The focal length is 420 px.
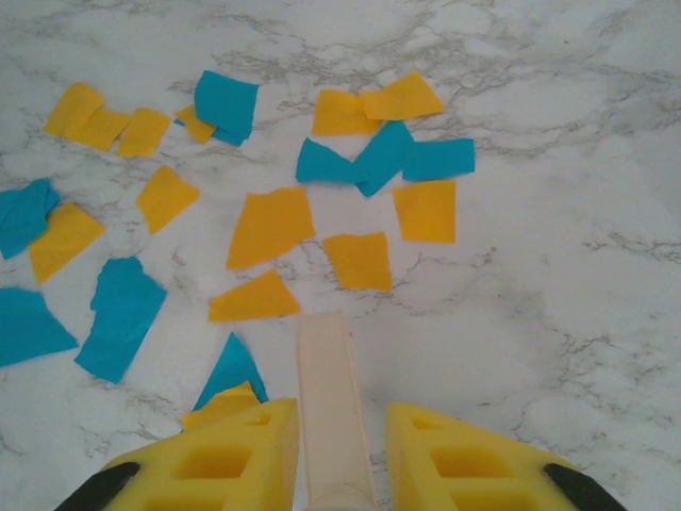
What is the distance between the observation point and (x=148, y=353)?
0.304m

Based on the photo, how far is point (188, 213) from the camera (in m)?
0.347

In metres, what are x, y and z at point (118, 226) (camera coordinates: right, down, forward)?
(-0.186, -0.028, 0.349)

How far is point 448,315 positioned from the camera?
292mm

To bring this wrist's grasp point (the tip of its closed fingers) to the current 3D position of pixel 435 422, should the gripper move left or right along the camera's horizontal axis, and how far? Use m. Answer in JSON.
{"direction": "right", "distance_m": 0.018}

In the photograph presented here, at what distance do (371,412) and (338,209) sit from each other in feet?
0.504

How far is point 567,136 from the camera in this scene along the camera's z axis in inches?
13.25

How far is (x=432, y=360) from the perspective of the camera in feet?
0.924

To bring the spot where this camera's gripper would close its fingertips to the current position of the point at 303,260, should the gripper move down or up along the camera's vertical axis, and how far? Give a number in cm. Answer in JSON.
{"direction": "up", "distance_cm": 3.5}

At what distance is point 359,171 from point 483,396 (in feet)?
0.631

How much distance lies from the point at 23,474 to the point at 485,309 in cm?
33.4

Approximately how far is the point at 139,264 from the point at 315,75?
0.230m

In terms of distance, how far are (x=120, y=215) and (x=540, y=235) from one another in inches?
13.27

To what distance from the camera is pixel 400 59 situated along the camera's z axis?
1.268ft

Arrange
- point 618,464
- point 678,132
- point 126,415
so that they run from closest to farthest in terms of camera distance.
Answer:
point 618,464
point 126,415
point 678,132

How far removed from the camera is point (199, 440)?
71mm

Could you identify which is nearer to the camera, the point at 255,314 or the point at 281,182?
the point at 255,314

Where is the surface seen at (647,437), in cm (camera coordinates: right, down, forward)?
(18.6, 10.8, 25.1)

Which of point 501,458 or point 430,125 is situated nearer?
point 501,458

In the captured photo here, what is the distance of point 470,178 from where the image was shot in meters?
0.331

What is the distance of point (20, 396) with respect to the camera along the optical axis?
30.2 centimetres

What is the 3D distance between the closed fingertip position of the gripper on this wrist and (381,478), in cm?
19.4

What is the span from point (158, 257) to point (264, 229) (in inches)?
3.48

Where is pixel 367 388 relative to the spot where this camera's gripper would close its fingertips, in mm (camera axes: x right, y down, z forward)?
(18, 50, 186)

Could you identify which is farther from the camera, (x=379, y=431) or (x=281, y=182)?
(x=281, y=182)

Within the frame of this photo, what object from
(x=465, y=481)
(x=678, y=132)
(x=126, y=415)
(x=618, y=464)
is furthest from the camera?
(x=678, y=132)

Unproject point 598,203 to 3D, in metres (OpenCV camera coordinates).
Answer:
(0.194, -0.041, 0.312)
